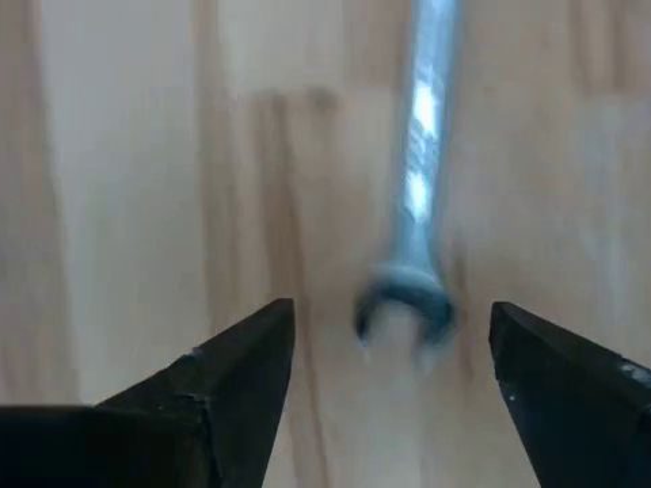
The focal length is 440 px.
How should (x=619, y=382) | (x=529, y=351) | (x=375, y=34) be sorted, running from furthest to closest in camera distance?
(x=375, y=34) > (x=529, y=351) > (x=619, y=382)

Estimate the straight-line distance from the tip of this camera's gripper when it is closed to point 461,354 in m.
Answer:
0.02

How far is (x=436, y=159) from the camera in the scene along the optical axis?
4.27 inches

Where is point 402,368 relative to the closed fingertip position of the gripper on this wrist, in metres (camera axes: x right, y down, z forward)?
(0.003, 0.014, 0.006)

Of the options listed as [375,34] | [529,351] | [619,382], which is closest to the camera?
[619,382]

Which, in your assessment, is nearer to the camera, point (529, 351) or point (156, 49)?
point (529, 351)

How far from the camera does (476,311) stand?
113mm

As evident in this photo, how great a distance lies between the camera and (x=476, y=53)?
108mm

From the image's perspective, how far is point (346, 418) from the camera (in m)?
0.12

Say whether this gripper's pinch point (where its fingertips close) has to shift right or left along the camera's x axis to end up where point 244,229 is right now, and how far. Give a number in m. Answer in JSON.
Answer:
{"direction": "left", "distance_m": 0.037}

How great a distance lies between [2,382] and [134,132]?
0.07 metres

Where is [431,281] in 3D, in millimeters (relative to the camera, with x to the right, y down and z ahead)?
(27, 10, 111)

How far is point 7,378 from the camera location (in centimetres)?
11.4

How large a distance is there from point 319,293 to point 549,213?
0.209 ft

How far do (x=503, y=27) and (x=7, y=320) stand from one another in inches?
5.67

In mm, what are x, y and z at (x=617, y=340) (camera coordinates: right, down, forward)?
(80, 26, 114)

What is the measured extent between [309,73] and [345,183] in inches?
1.11

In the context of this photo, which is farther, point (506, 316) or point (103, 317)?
point (103, 317)

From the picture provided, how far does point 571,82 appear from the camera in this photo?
10.8 centimetres

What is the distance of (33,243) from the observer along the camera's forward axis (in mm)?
111

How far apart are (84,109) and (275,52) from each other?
0.157 ft

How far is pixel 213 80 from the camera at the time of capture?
108mm

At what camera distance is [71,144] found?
0.11 meters

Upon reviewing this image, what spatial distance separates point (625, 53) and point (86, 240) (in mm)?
145

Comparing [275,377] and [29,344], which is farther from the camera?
[29,344]

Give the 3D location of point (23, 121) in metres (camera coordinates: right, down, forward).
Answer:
(-0.072, -0.029, 0.108)

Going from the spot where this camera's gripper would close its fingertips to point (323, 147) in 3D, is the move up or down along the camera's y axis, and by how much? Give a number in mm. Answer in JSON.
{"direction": "up", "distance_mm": 43}
